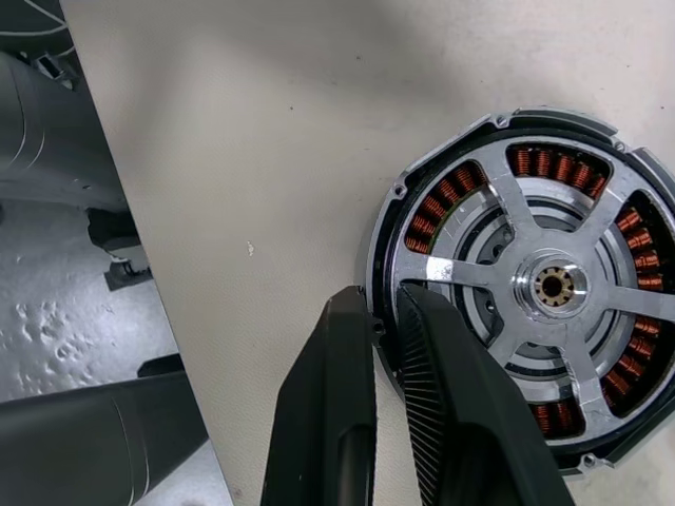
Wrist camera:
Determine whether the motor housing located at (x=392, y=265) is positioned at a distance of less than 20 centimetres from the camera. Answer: yes
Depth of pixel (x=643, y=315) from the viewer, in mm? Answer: 99 millimetres
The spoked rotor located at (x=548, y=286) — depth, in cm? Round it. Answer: 10 centimetres
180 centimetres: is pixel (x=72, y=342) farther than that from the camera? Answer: no
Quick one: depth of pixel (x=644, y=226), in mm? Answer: 103 millimetres
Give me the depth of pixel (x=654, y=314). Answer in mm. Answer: 97 millimetres
